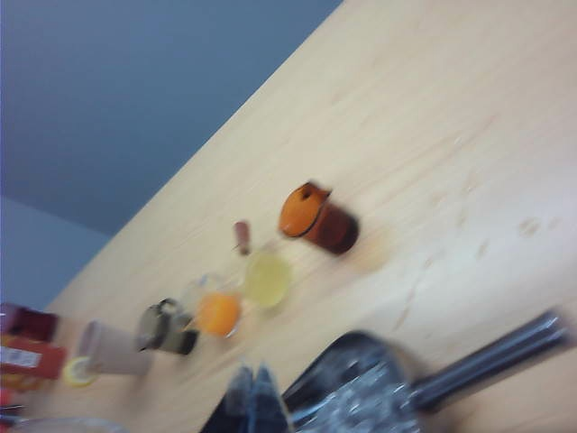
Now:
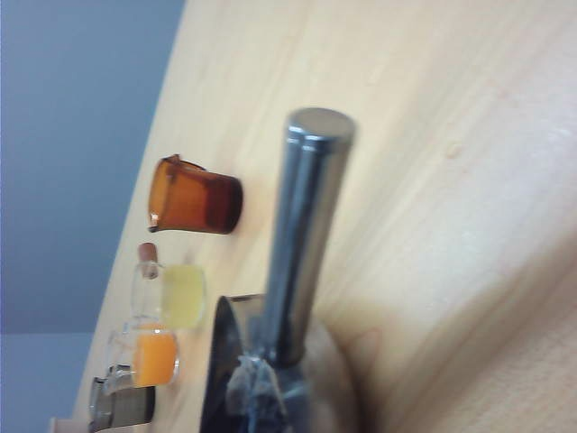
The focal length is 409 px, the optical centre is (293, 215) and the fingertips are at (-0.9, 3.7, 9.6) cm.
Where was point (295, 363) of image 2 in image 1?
[431, 412]
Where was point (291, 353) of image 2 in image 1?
[434, 407]
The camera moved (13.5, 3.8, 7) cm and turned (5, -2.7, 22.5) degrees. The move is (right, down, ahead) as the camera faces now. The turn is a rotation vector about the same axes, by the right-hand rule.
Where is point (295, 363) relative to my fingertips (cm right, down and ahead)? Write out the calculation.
In image 1: (431, 412)
Lens distortion: small
With the camera's turn undone = (431, 412) rotated by (-5, 2.7, -22.5) degrees = (535, 384)
Parallax in x = 535 - 295 = 240 px
Pixels from centre = 535 - 293 = 242 px
Depth = (focal length * move right - pixels from centre * move ahead) / parallax = (409 * 13.5 - 242 * 7) / 240 = (5521.5 - 1694) / 240 = 3827.5 / 240 = 15.9 cm
Right of the camera = (x - centre x) * depth / focal length = (295 - 293) * 15.9 / 409 = 0.1 cm
Down from the camera = (y - centre y) * depth / focal length = (363 - 215) * 15.9 / 409 = 5.8 cm
Offset = (right, down, depth) - fingertips = (0.1, 5.8, 15.9) - (-0.9, 3.7, 9.6) = (1.0, 2.1, 6.3) cm
Between the fingers? no
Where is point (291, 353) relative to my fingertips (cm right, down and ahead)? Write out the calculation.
In image 1: (434, 407)
Lens distortion: small
With the camera's turn undone = (434, 407) rotated by (-5, 2.7, -22.5) degrees = (536, 378)
Parallax in x = 536 - 291 = 245 px
Pixels from centre = 536 - 293 = 243 px
Depth = (focal length * move right - pixels from centre * move ahead) / parallax = (409 * 13.5 - 243 * 7) / 245 = (5521.5 - 1701) / 245 = 3820.5 / 245 = 15.6 cm
Right of the camera = (x - centre x) * depth / focal length = (291 - 293) * 15.6 / 409 = -0.1 cm
Down from the camera = (y - centre y) * depth / focal length = (353 - 215) * 15.6 / 409 = 5.3 cm
Offset = (right, down, depth) - fingertips = (-0.1, 5.3, 15.6) - (-0.9, 3.7, 9.6) = (0.8, 1.6, 6.0) cm
Between the fingers? no
